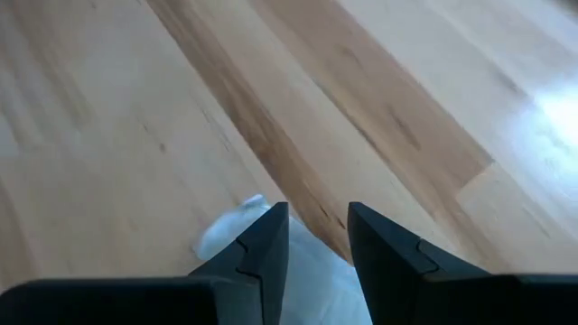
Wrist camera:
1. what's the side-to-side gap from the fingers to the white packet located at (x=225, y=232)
Left by 0.038 m.
